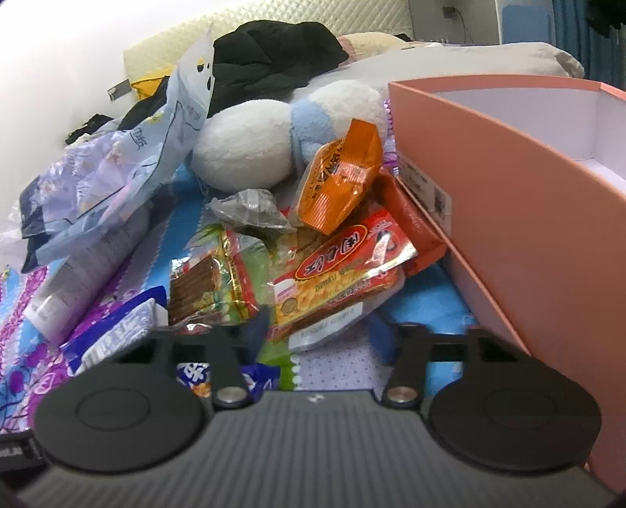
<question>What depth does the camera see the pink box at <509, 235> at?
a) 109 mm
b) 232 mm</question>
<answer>a</answer>
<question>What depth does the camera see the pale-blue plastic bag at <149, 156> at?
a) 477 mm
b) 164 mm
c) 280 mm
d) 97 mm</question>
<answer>c</answer>
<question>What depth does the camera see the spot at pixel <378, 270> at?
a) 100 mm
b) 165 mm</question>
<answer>b</answer>
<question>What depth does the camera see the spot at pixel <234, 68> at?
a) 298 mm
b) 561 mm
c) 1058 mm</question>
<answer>b</answer>
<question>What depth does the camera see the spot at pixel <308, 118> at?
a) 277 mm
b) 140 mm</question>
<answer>a</answer>
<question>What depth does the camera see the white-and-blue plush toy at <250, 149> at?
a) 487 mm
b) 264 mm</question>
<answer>b</answer>
